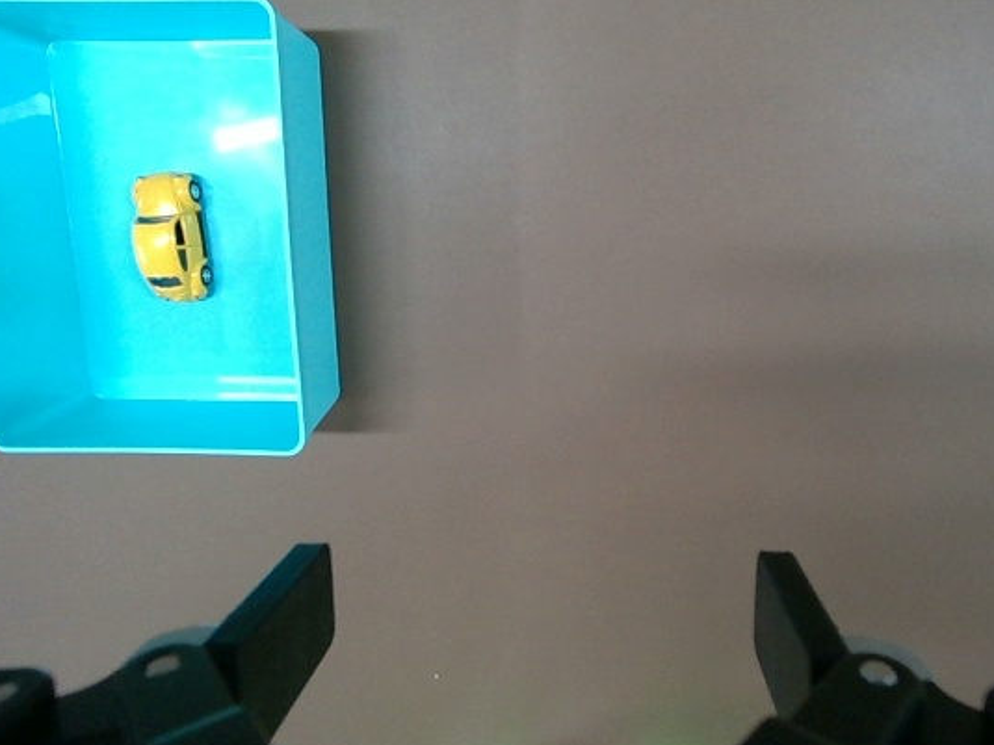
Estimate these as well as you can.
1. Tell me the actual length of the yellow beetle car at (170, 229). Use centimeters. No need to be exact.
10
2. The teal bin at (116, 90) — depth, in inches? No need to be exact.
23
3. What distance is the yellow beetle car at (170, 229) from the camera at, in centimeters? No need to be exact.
57
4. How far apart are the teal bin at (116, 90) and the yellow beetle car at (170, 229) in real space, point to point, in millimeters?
129
